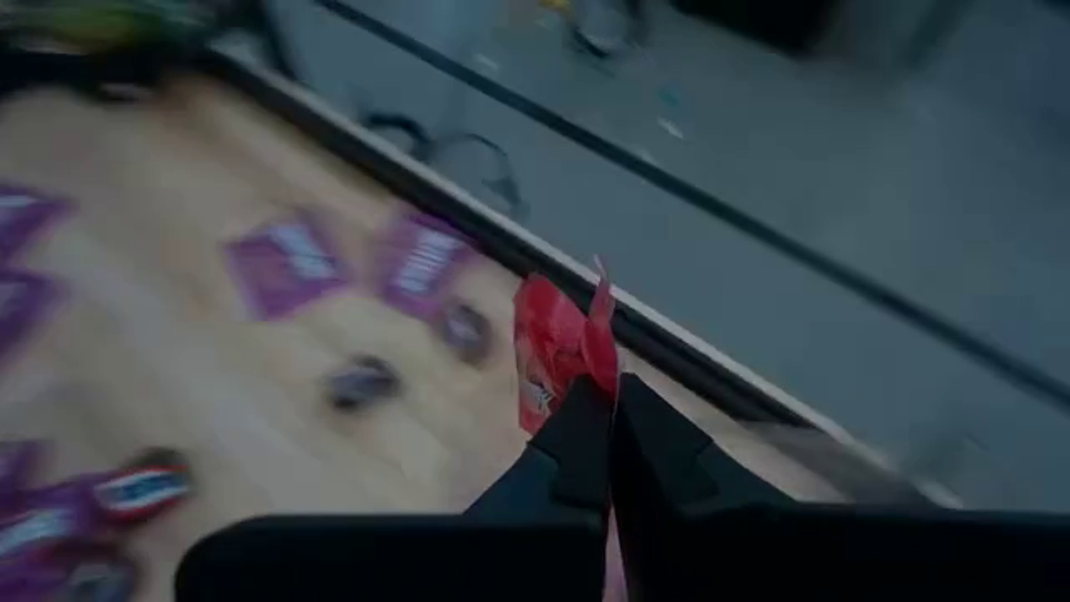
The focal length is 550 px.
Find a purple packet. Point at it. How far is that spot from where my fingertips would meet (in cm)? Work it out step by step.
Where the fingertips would meet: pixel (593, 397), depth ≈ 10.9 cm
Purple packet: pixel (288, 266), depth ≈ 40.8 cm
Forward = object depth − fingertip depth = 40.8 − 10.9 = 29.9 cm
Right of the fingertips ≈ -20.0 cm
Down from the fingertips ≈ -4.7 cm
Distance = √(forward² + right² + down²) = √(29.9² + (-20.0)² + (-4.7)²) = 36.3 cm
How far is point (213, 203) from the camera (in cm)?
44.2
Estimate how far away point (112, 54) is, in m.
0.47
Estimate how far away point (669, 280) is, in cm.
148.1
